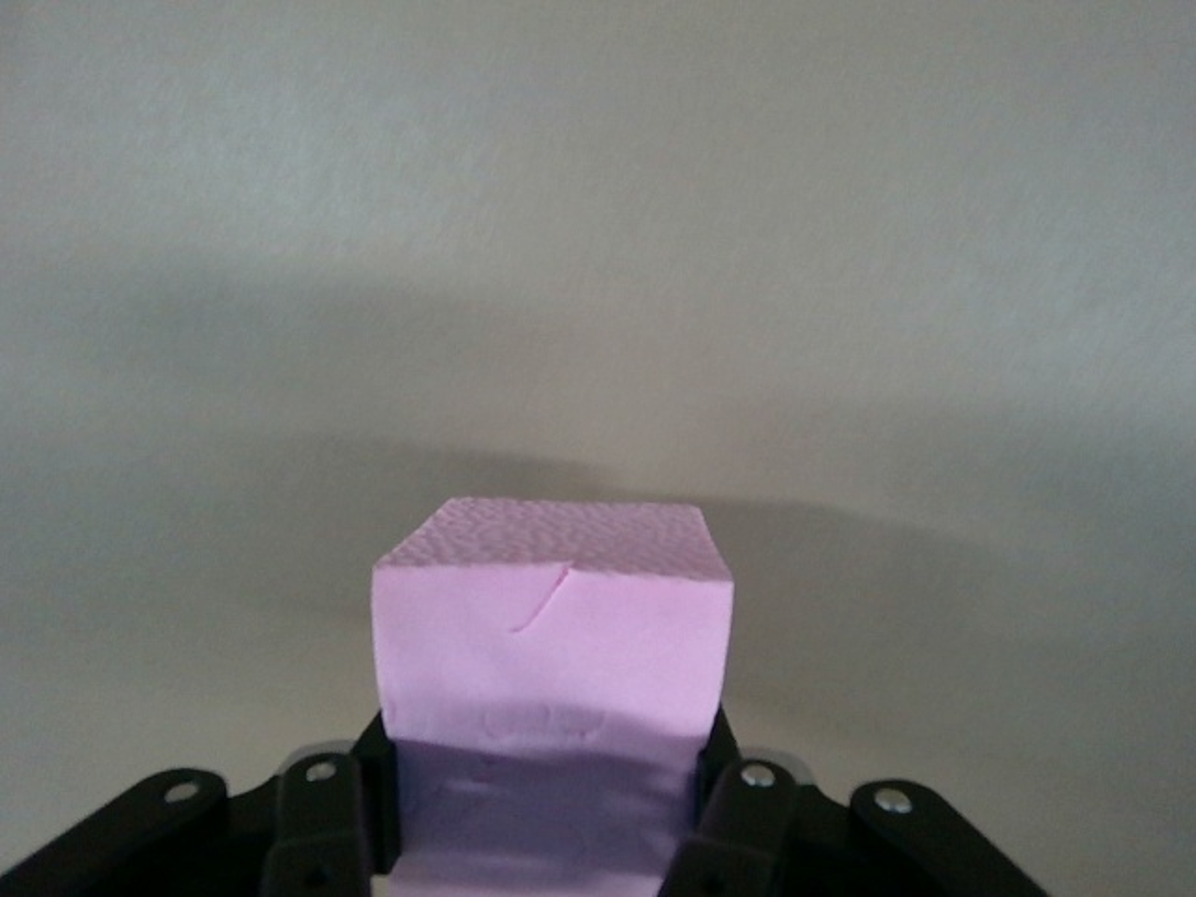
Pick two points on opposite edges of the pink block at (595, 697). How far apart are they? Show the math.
Actual span ≈ 5.9 cm
Edge pixels: (382, 697), (718, 697)
Span in the image = 718 - 382 = 336 px
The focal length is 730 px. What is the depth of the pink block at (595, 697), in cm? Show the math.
Depth = focal length * actual span / span in the image = 730 * 5.9 / 336 = 12.8 cm
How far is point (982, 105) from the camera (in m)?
0.205
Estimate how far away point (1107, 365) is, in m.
0.216
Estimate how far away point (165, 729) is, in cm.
27.8
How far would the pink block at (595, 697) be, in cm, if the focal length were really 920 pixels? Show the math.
Depth = focal length * actual span / span in the image = 920 * 5.9 / 336 = 16.2 cm
